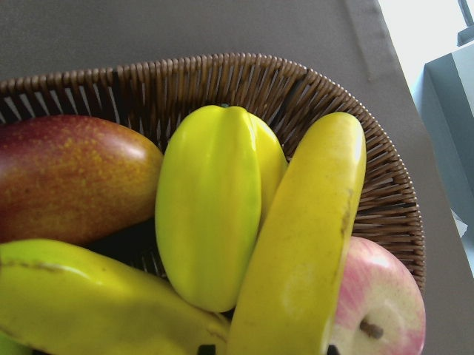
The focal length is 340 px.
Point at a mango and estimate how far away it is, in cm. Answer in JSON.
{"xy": [67, 174], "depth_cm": 13.4}
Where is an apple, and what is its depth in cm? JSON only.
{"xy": [381, 303], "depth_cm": 14.6}
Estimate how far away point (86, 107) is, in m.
0.166
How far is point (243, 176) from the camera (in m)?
0.134
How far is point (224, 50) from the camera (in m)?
0.230
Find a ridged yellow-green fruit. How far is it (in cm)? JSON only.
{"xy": [211, 214], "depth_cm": 12.9}
